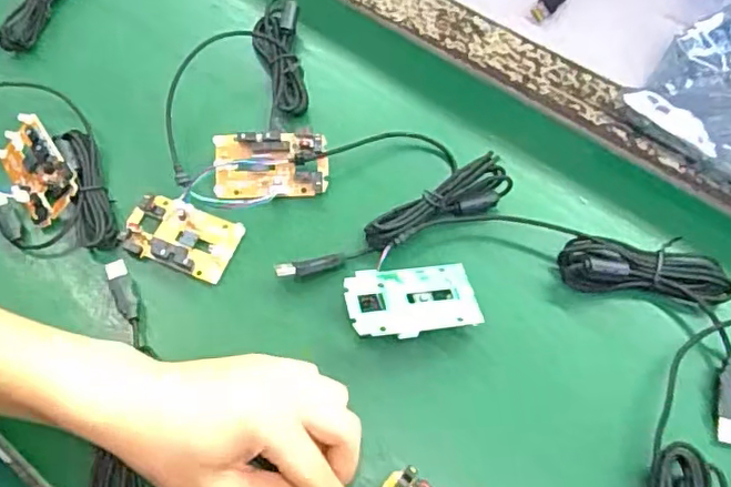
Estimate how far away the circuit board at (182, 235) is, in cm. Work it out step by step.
Opposite edges: (128, 216), (233, 256)
Physical span ~ 7.5 cm
Apparent span = sqrt((233 - 128)**2 + (256 - 216)**2) = 112 px
Focal length ~ 630 px
Distance = focal length * physical span / apparent span = 630 * 7.5 / 112 = 42.2 cm
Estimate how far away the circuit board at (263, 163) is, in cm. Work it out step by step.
Opposite edges: (213, 167), (329, 164)
Physical span ~ 8.1 cm
Apparent span = sqrt((329 - 213)**2 + (167 - 164)**2) = 116 px
Distance = focal length * physical span / apparent span = 630 * 8.1 / 116 = 44.0 cm
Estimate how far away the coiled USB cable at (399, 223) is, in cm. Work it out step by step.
Opposite edges: (277, 277), (509, 175)
Physical span ~ 16.8 cm
Apparent span = sqrt((509 - 277)**2 + (277 - 175)**2) = 253 px
Distance = focal length * physical span / apparent span = 630 * 16.8 / 253 = 41.8 cm
